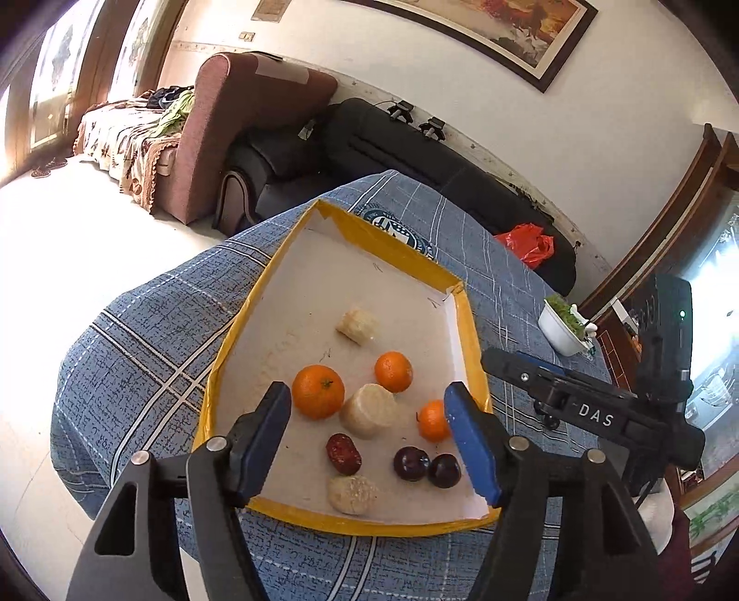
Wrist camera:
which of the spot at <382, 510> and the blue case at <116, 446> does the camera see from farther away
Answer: I can't see the blue case here.
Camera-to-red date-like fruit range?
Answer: 16.7 centimeters
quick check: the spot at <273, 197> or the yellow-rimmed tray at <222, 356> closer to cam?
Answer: the yellow-rimmed tray at <222, 356>
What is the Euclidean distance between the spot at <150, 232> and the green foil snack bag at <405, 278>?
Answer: This image doesn't seem to have a green foil snack bag in it.
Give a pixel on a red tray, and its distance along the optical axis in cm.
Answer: I don't see any red tray in this image.
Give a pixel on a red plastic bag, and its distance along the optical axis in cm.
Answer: <529, 243>, 112.4 centimeters
